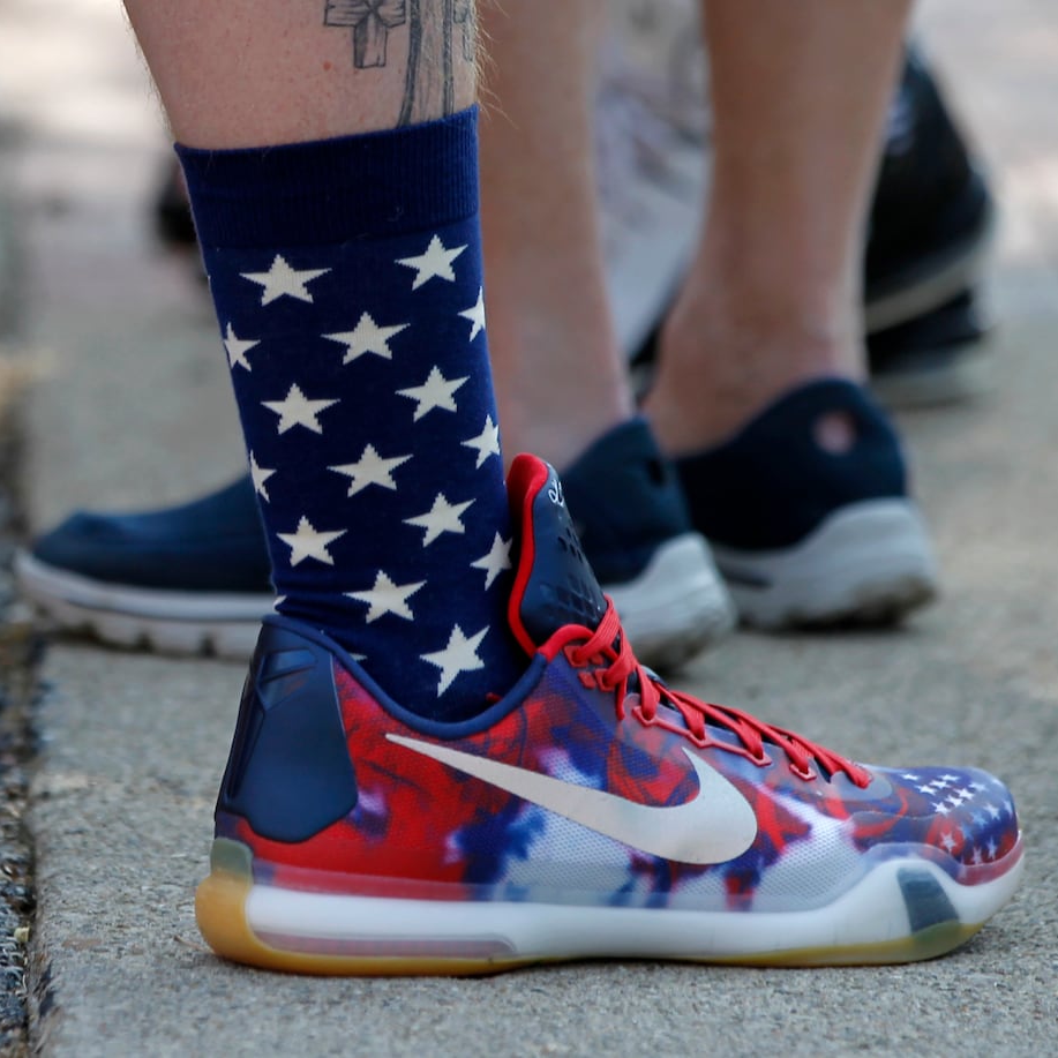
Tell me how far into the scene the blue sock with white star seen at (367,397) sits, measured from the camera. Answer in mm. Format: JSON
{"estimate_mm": 1026}

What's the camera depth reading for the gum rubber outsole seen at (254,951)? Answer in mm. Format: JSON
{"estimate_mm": 1051}

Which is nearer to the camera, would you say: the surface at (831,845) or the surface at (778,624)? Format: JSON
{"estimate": "surface at (831,845)"}

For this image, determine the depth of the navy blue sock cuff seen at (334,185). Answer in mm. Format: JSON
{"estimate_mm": 1007}

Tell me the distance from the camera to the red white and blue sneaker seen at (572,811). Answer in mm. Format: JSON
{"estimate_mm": 1065}

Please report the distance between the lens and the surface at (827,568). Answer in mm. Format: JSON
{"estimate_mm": 1498}

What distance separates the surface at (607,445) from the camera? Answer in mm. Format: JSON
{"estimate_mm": 1385}

